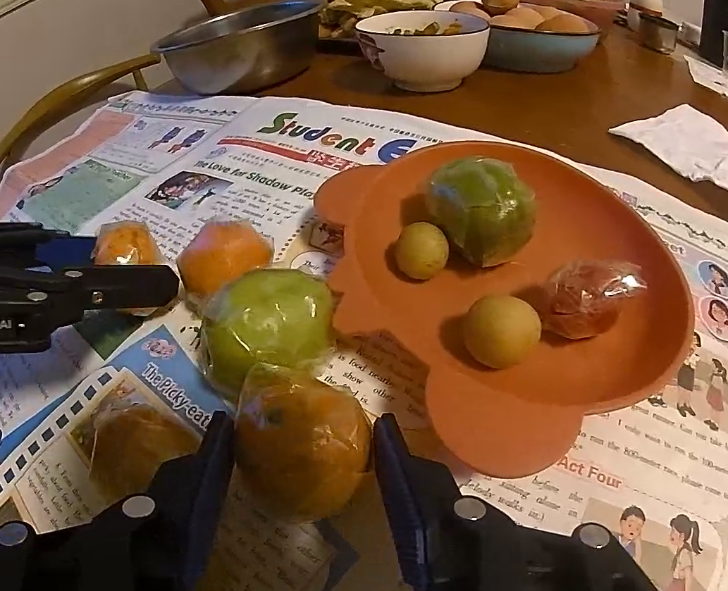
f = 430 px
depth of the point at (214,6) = 86.6 cm
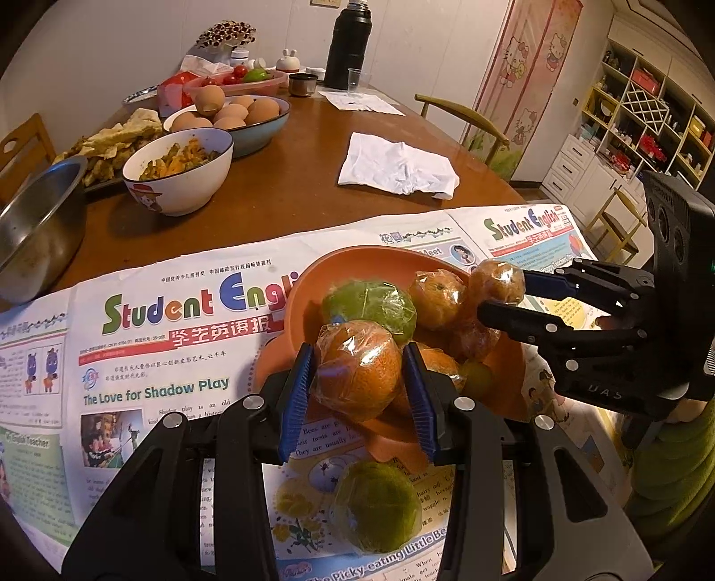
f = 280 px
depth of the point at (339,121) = 43.8 cm
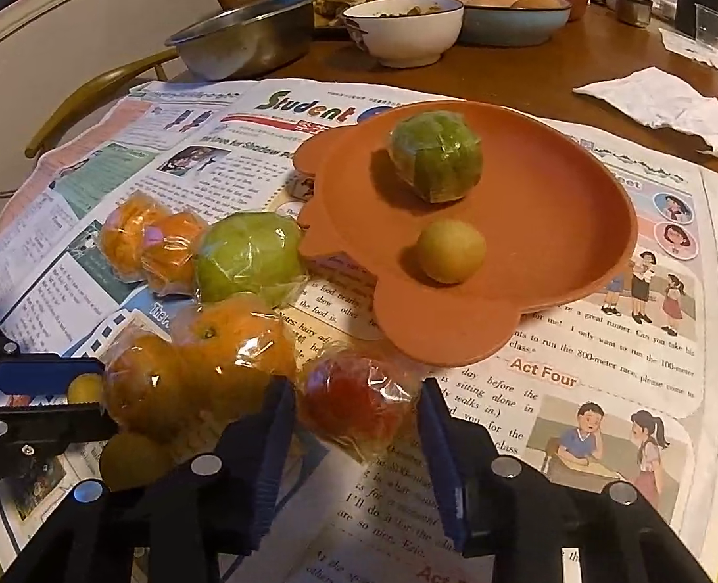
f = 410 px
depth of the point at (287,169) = 23.7 cm
